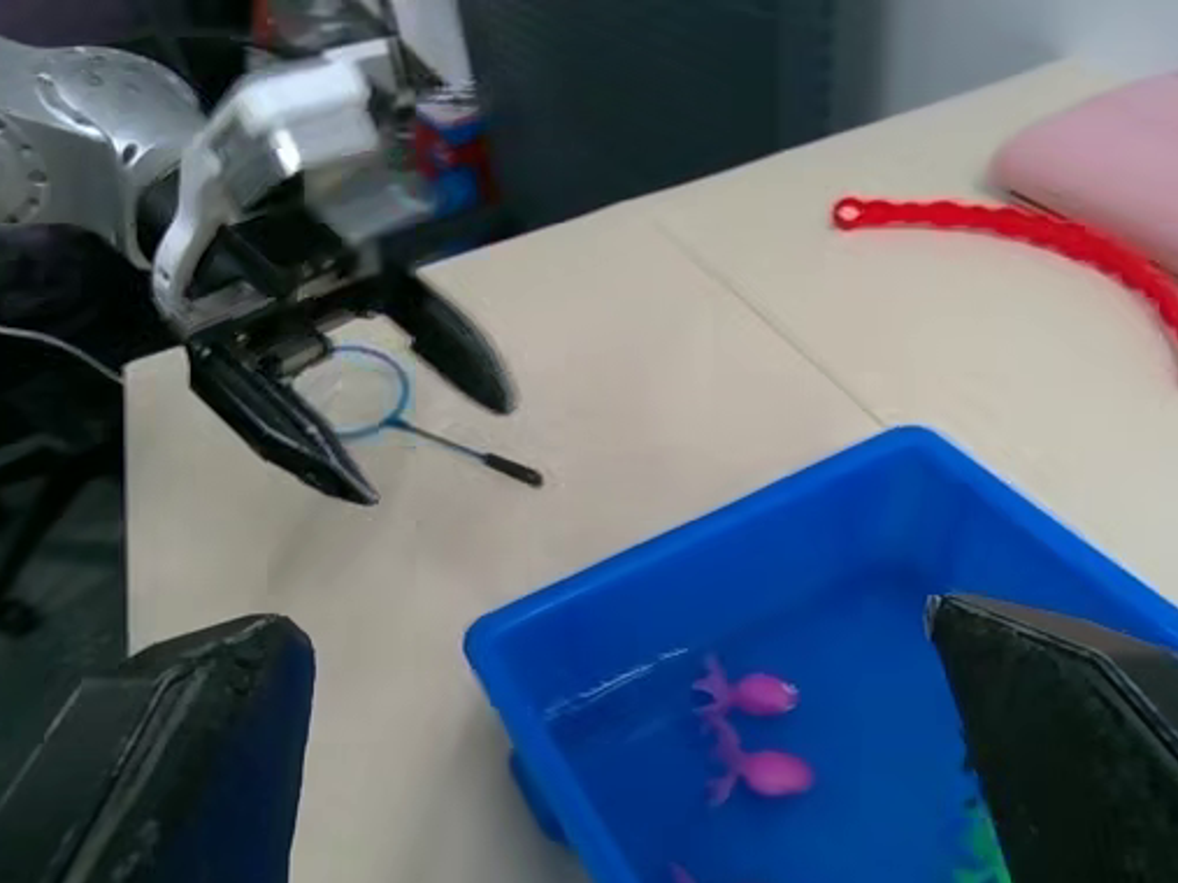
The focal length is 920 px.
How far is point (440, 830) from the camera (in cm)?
33.3
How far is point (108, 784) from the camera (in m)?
0.061
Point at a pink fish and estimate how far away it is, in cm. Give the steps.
Location: (758, 695)
Edges: (693, 685), (791, 685)
Span in pixels = 791 - 693 = 98 px
True span ~ 3.6 cm
Depth = focal length * true span / span in pixels = 920 * 3.6 / 98 = 33.8 cm
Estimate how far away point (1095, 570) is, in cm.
28.1
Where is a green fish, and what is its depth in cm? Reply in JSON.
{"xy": [965, 877], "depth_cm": 28.4}
